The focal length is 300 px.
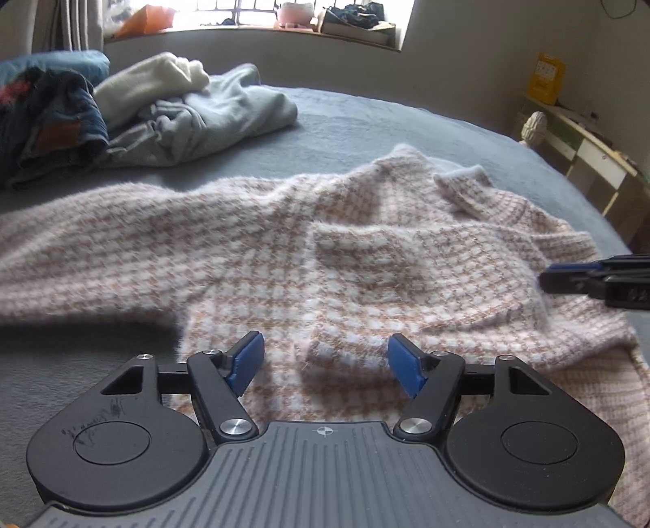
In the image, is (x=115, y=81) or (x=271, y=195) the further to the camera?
(x=115, y=81)

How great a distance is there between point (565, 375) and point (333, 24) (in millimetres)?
1530

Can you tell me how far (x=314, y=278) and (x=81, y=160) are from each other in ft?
1.128

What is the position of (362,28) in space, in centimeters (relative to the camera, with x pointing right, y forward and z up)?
(17.1, 111.4, 113.7)

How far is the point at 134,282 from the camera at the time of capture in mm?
167

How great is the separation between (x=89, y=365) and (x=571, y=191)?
96.4 centimetres

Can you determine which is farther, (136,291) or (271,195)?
(271,195)

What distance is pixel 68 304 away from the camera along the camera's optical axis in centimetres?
14.3

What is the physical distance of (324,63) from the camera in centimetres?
113.1

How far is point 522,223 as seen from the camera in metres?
0.327

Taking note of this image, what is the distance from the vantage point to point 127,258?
0.178 metres

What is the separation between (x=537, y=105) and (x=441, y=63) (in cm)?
55.4

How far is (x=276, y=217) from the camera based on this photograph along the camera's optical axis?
0.725ft

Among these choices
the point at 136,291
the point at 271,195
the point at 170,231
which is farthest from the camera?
the point at 271,195

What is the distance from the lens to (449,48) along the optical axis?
1.078m

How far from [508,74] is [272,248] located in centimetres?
165.7

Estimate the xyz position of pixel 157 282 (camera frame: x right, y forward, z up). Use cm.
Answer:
(-10.7, 17.1, -1.0)

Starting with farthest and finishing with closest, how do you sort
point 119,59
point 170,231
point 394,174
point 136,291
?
point 119,59 > point 394,174 > point 170,231 > point 136,291

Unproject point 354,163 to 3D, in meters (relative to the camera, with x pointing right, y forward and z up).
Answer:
(0.035, 0.376, 0.133)

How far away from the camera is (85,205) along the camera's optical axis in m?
0.187

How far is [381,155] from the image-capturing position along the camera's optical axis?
0.417 m

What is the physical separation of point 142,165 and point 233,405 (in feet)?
1.098

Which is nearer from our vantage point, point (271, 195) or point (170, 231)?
point (170, 231)
